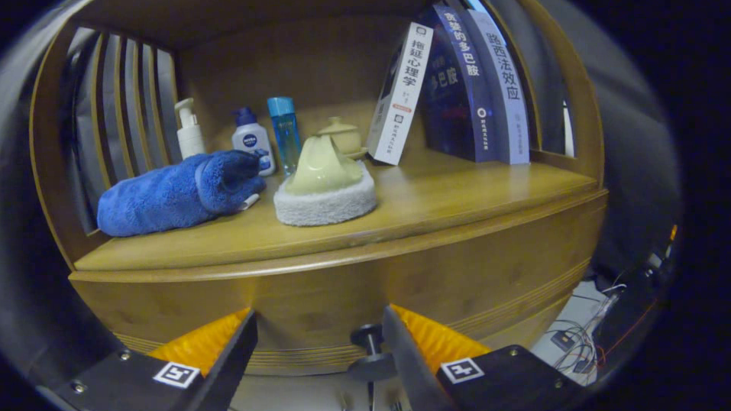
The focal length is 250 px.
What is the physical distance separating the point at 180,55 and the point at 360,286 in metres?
0.605

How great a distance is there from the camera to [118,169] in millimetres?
196

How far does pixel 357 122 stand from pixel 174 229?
1.280 feet

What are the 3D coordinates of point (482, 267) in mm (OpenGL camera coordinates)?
(79, -45, -149)

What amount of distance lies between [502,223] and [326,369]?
0.559 ft

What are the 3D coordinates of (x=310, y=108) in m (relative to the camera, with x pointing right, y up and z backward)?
(-0.098, 0.214, -0.440)

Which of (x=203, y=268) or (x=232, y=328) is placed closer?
(x=232, y=328)

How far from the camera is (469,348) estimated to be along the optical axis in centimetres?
8.7

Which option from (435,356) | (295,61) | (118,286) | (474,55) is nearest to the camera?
(435,356)

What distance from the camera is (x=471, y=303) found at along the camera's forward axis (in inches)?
6.20

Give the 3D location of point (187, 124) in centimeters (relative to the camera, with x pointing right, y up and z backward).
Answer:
(-28.9, 16.3, -32.1)

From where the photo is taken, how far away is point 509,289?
0.163 meters

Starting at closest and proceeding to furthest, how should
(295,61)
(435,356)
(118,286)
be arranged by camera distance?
(435,356), (118,286), (295,61)

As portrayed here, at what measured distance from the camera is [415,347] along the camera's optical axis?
0.299 feet

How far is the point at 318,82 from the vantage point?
16.76 inches

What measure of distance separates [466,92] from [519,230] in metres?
0.221

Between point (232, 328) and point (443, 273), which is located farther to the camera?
point (443, 273)

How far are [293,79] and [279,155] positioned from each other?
0.588ft

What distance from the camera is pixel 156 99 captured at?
0.926 feet

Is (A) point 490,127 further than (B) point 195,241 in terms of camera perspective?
Yes

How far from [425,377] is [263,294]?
101 millimetres

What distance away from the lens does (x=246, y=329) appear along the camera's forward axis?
0.105 metres

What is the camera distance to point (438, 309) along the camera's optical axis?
15.2 centimetres
